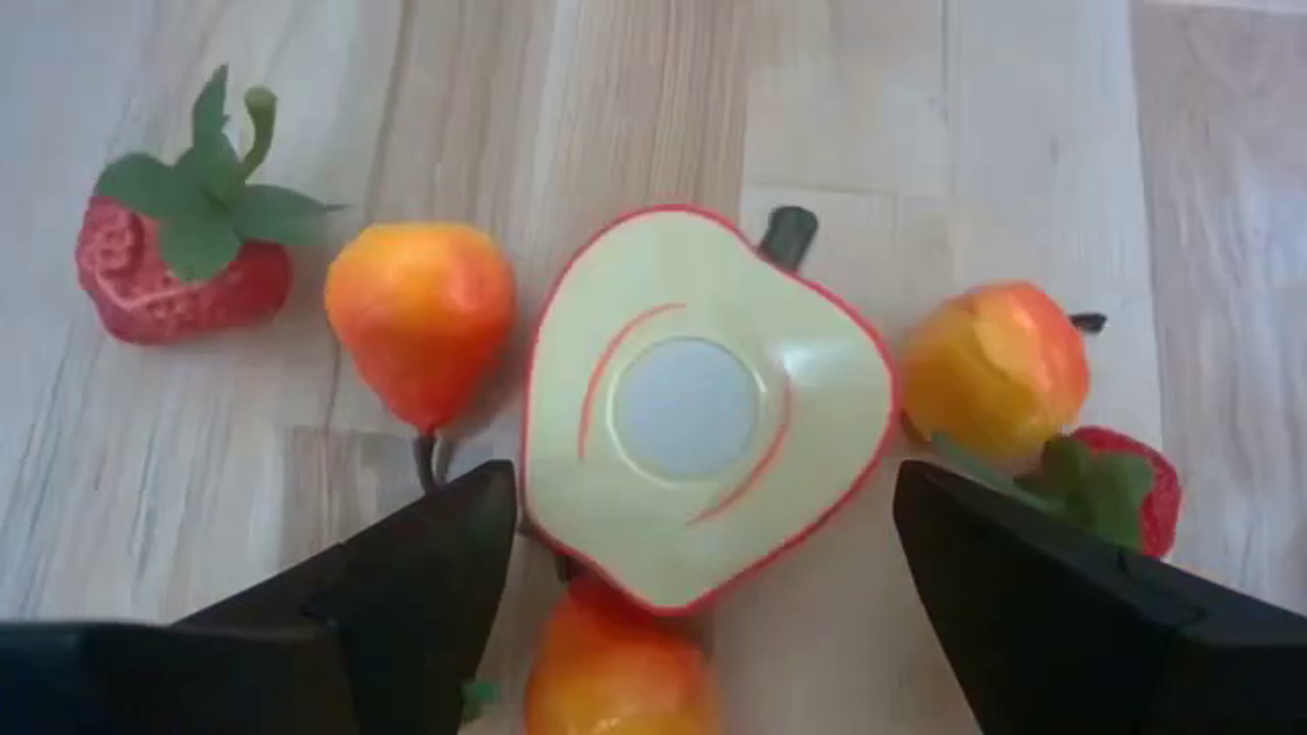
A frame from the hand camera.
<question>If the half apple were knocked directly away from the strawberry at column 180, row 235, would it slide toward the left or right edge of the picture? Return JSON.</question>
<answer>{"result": "right"}</answer>
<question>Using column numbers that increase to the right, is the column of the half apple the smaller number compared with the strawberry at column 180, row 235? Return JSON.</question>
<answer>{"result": "no"}</answer>
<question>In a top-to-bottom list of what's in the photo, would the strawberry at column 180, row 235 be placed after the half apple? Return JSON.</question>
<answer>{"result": "no"}</answer>
